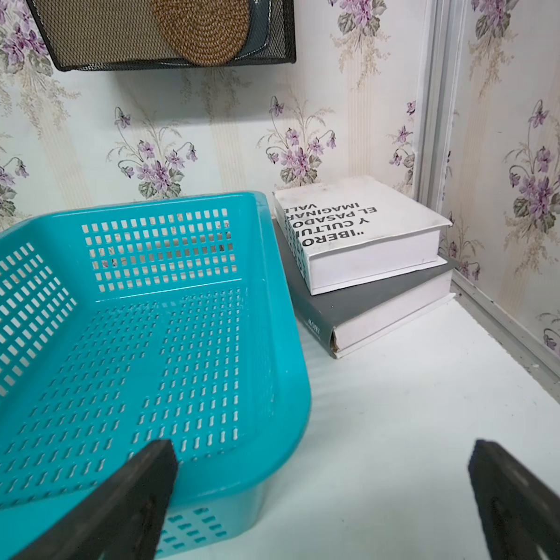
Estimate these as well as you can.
[INFO] the turquoise basket seen at (157,251) horizontal offset from tool tip: left by 20 cm
[INFO] the turquoise basket seen at (157,251) along-axis distance ahead of gripper: 30 cm
